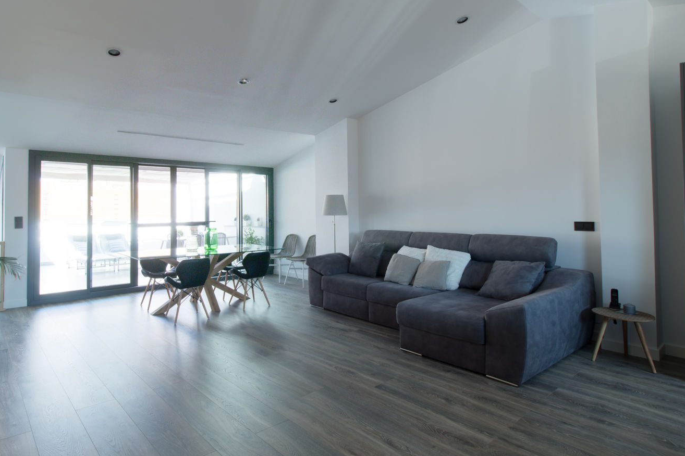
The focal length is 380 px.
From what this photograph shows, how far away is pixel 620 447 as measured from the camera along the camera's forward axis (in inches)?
81.9

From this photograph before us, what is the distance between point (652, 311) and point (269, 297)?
4372 mm

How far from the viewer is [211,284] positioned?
199 inches

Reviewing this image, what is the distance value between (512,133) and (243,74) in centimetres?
296

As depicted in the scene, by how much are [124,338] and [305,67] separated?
341cm

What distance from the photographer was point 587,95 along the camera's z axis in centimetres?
379

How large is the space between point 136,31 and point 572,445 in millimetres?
4090

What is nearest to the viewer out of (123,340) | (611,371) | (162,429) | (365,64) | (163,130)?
(162,429)

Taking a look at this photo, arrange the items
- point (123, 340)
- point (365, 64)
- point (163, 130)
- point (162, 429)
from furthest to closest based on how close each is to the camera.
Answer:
point (163, 130)
point (365, 64)
point (123, 340)
point (162, 429)

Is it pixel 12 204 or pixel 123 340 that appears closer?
pixel 123 340

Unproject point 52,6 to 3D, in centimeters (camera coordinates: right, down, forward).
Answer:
(-210, -161, 261)

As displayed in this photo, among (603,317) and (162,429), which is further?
(603,317)

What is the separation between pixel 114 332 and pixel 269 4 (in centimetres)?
356

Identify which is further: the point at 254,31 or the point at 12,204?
the point at 12,204

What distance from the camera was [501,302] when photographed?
3571 millimetres

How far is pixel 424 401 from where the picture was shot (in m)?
2.52

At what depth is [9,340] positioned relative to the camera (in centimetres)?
356

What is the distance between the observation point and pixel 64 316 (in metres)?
4.49

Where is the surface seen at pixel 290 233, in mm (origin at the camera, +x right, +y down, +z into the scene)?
(-1069, 109, 7537)

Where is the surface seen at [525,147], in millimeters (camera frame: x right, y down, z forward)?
(1901, -845, 4193)

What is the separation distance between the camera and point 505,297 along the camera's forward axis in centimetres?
360

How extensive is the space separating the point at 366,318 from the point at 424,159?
2.22m

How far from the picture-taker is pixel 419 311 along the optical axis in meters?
3.32
